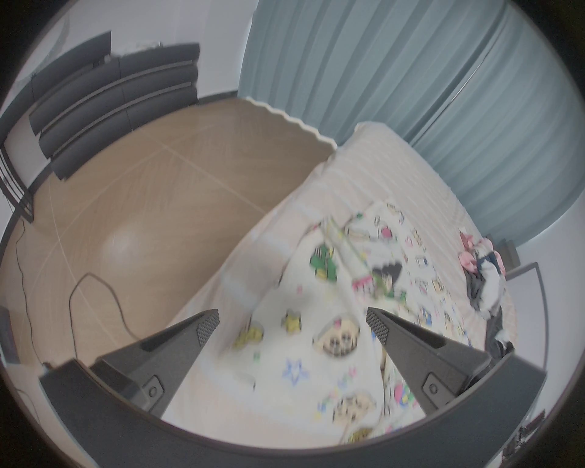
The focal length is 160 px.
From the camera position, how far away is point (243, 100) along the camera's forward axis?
129.1 centimetres

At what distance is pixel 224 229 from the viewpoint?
0.622m

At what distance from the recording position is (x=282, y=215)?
0.821ft

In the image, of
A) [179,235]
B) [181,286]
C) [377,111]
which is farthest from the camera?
[377,111]

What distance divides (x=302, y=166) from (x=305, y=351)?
1015 mm

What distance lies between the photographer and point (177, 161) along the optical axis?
699 mm

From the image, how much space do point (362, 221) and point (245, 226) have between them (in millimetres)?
507

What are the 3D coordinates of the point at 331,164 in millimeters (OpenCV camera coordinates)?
(101, -175, 372)

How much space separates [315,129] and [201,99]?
1.063 m

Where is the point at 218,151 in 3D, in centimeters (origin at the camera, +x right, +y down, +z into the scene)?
(-43.3, -48.6, 82.1)

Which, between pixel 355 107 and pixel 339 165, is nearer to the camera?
pixel 339 165

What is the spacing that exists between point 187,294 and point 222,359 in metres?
0.467

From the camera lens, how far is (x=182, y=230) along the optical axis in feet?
1.835

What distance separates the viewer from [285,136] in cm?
111.8

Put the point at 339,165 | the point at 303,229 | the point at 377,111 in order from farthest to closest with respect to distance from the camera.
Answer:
the point at 377,111
the point at 339,165
the point at 303,229

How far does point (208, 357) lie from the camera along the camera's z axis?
116 mm

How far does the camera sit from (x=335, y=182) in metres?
0.306

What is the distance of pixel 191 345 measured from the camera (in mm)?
60

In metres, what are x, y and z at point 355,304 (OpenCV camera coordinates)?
(0.084, 0.093, 0.189)

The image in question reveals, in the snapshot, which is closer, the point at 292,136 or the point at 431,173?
the point at 431,173

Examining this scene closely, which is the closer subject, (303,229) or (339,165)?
(303,229)

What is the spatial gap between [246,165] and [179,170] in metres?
0.362

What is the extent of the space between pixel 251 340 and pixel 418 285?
30.2 centimetres
